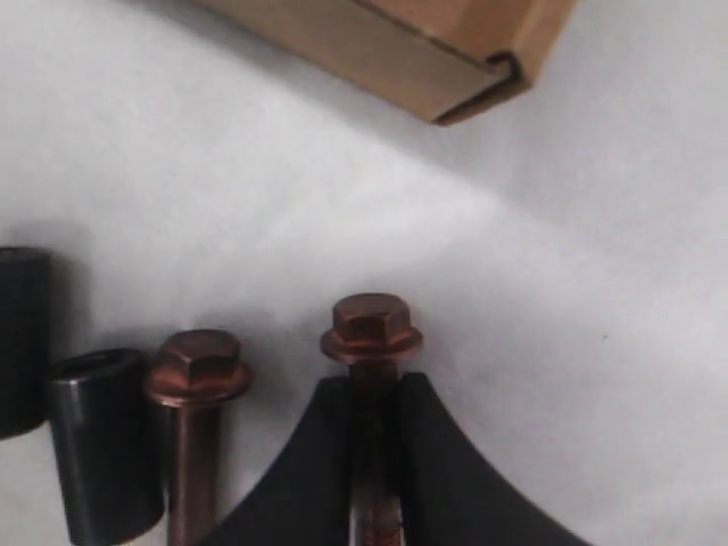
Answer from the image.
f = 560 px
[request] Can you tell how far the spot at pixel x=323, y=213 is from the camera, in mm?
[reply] 118 mm.
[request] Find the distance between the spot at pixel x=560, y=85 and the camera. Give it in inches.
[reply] 4.7 in.
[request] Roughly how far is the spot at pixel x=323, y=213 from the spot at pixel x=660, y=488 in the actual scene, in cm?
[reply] 10.3 cm.
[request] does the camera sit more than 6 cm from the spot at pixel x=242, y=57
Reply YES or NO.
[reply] YES.
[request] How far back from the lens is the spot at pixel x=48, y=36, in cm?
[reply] 10.8 cm.
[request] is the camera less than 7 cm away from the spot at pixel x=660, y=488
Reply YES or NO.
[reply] NO.
